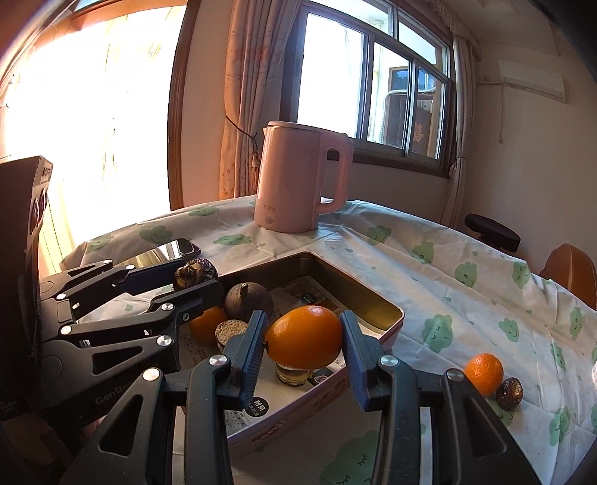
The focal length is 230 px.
How far does the orange located at (304,337) lie from the point of view of this shot? No need to be exact. Answer in a sentence.
The distance between the camera and the orange located at (304,337) comes out to 0.10 m.
I'd like to know the distance between the orange located at (304,337) and the spot at (386,273). No need to be exact. Answer in a sentence.
The Euclidean distance from the orange located at (304,337) to the spot at (386,273) measures 0.27 m.
what depth is the spot at (386,273) at
No need to be exact. Answer in a sentence.
In camera coordinates, the spot at (386,273) has a depth of 0.34 m.
Is the round dark fruit located at (247,298) or the cloud-print tablecloth located at (466,283) the nearer one? Answer in a sentence.
The nearer to the camera, of the round dark fruit located at (247,298) and the cloud-print tablecloth located at (466,283), is the round dark fruit.
the spot at (281,341) vs the spot at (275,69), which is further away
Answer in a sentence.
For the spot at (281,341) versus the spot at (275,69), the deeper object is the spot at (275,69).
Can you tell me which is farther away, the spot at (443,379) or the spot at (246,186)? Answer in a sentence.
Of the two, the spot at (443,379) and the spot at (246,186), the farther is the spot at (246,186).
Can you tell how far the spot at (172,184) is from the camera? No need to be exact. Tell me briefly.
The camera depth at the spot at (172,184) is 0.93 m.
The spot at (284,371) closer than 0.09 m to the lens? Answer yes or no.
no
